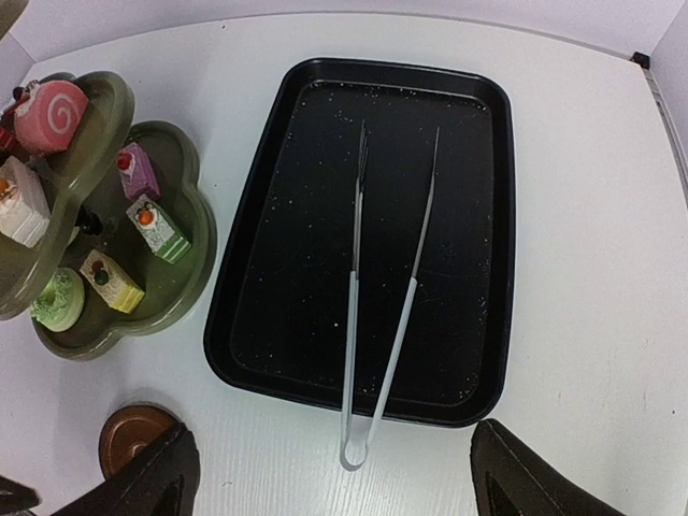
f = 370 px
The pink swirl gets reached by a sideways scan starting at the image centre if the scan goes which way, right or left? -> left
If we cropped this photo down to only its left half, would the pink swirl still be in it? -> yes
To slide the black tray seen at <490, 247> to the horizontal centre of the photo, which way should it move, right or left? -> left
